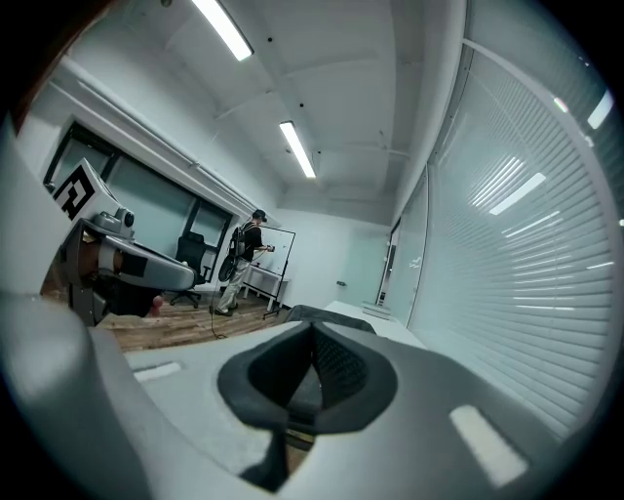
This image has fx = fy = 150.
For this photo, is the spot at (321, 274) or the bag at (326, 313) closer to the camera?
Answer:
The bag at (326, 313)
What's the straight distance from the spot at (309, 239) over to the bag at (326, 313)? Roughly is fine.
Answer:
313 cm
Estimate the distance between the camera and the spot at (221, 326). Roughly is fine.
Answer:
169 cm
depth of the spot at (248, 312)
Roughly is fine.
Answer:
254 cm
